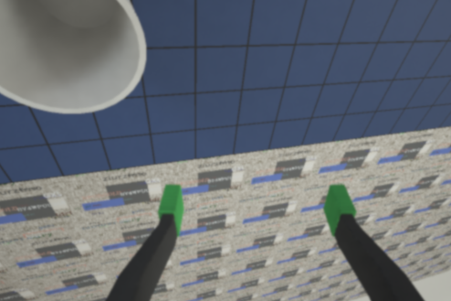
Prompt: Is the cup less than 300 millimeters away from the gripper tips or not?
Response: yep

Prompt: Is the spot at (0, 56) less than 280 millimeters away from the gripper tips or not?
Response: yep

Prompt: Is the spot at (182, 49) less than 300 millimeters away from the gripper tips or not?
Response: yep

